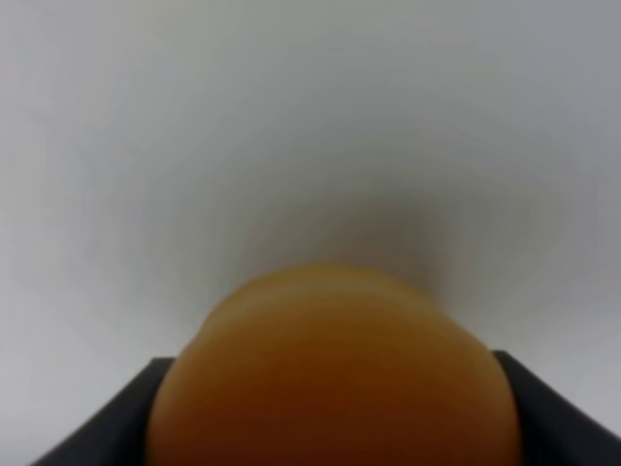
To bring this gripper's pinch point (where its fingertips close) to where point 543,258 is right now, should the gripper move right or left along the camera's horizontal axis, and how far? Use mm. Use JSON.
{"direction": "right", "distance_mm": 52}

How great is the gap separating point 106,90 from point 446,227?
84mm

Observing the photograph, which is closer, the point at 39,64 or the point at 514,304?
the point at 39,64

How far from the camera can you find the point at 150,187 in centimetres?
13.7

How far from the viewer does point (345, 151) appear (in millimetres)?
134

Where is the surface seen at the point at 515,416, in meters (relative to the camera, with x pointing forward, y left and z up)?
(0.097, -0.034, -0.030)

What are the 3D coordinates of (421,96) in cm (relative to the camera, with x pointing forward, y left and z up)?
(12.9, -2.5, 3.1)

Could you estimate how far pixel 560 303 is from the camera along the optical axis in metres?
0.15

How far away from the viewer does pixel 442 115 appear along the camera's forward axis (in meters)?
0.13

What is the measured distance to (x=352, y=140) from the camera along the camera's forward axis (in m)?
0.13

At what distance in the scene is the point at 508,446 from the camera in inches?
3.68

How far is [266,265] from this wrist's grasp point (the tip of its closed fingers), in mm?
37

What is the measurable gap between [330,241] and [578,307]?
6.5 cm

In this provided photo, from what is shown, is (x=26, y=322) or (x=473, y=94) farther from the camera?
(x=26, y=322)

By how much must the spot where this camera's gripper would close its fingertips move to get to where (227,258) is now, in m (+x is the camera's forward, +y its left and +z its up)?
(0.024, 0.025, 0.025)

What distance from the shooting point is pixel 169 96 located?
0.425 feet

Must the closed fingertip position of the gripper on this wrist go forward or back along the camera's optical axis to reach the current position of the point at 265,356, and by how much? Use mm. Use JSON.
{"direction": "back", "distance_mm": 28}

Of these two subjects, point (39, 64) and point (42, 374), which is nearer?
point (39, 64)

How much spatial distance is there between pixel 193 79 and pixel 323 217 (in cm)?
4.3

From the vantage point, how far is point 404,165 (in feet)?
0.44

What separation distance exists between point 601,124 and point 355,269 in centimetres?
6.4

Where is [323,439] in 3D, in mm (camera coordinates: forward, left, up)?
(84, -2, -29)

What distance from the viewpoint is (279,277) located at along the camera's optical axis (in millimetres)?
139

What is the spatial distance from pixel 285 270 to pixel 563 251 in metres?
0.07

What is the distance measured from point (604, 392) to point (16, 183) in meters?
0.16
